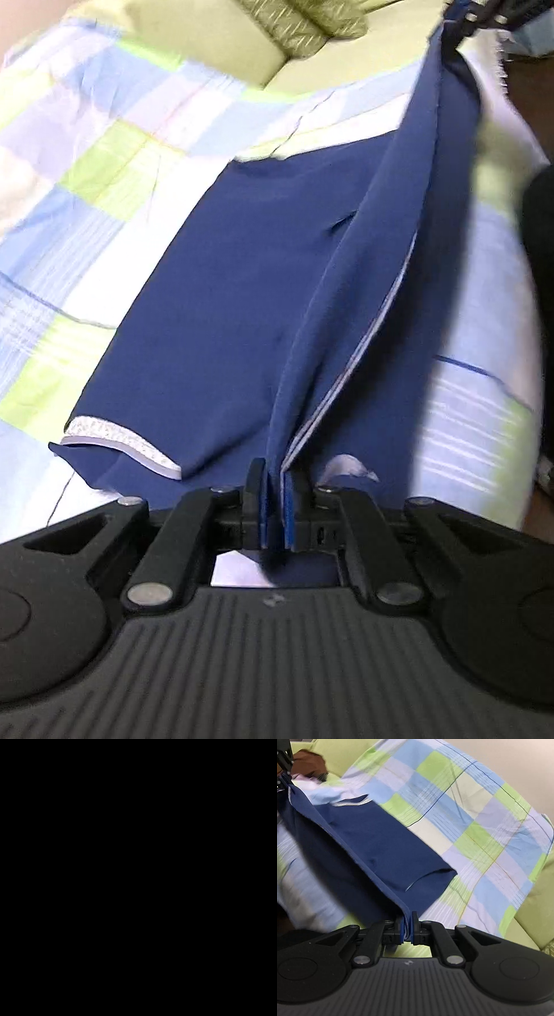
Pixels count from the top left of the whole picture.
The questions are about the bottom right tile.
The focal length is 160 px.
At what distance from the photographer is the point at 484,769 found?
550mm

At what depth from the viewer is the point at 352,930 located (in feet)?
0.255

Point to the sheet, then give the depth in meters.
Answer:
(475,824), 0.605 meters

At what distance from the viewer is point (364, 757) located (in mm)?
621

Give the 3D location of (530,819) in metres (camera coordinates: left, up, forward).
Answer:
(-0.499, 0.245, 0.525)

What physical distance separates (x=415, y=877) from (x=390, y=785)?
0.511 meters

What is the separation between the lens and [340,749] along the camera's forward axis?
0.649 m

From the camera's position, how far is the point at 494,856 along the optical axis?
1.933ft

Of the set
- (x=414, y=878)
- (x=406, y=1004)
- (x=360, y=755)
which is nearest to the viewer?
(x=406, y=1004)

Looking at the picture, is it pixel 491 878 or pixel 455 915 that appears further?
pixel 491 878

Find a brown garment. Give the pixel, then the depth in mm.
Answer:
(310,762), 456 mm

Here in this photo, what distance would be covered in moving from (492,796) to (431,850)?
15.42 inches

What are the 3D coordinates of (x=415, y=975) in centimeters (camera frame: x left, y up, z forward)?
(-0.1, -3.5, 4.9)

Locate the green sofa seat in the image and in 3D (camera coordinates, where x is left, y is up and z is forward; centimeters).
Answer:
[544, 892], at (-59.4, -7.1, 55.0)

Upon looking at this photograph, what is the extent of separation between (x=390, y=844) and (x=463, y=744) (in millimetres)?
699

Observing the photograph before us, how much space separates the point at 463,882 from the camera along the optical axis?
0.524 metres

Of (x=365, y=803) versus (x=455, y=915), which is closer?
(x=455, y=915)

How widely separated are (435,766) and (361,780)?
14.48 inches

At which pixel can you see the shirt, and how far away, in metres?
[378,841], 0.415 metres

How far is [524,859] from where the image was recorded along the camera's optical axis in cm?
55.2

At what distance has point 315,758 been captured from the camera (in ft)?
1.581
